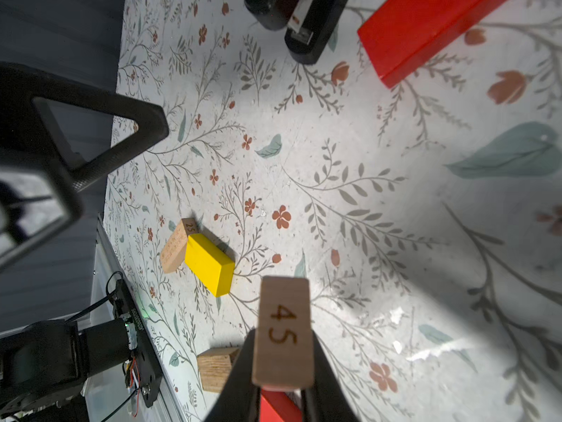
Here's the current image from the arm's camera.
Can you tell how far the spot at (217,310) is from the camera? Approximately 23.2 cm
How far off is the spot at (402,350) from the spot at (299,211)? Approximately 9.2 cm
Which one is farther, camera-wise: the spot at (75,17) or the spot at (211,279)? The spot at (75,17)
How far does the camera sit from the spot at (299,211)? Approximately 16.1 cm
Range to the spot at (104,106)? Approximately 11.3 cm
